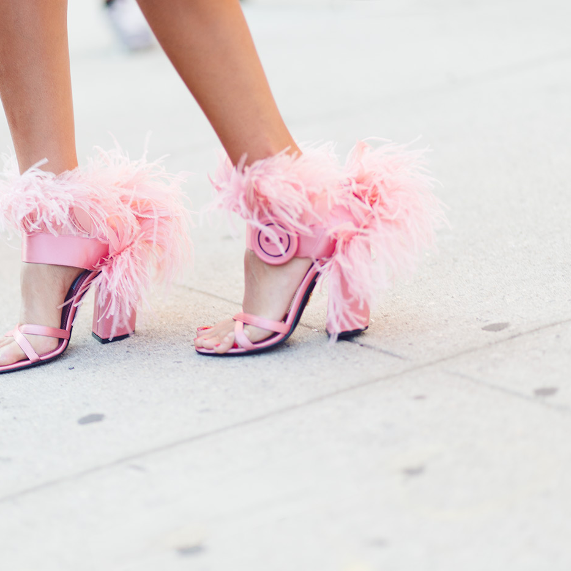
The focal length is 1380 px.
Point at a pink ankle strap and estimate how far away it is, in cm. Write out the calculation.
Pixel: (63, 250)
Endpoints: (23, 247), (108, 254)
Size in pixels = sqrt((108 - 23)**2 + (254 - 247)**2) = 85 px
Real size ~ 9.1 cm
Distance from the camera = focal length * real size / size in pixels = 1380 * 9.1 / 85 = 147.7 cm
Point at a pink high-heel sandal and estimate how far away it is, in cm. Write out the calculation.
Pixel: (331, 229)
Endpoints: (197, 330), (425, 172)
Size in pixels = sqrt((425 - 197)**2 + (330 - 172)**2) = 277 px
Real size ~ 27.8 cm
Distance from the camera = focal length * real size / size in pixels = 1380 * 27.8 / 277 = 138.5 cm
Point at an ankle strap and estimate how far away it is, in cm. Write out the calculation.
Pixel: (287, 243)
Endpoints: (246, 239), (334, 247)
Size in pixels = sqrt((334 - 246)**2 + (247 - 239)**2) = 88 px
Real size ~ 8.9 cm
Distance from the camera = focal length * real size / size in pixels = 1380 * 8.9 / 88 = 139.6 cm
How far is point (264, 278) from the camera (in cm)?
140.2
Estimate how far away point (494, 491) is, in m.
1.12
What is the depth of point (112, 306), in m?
1.49
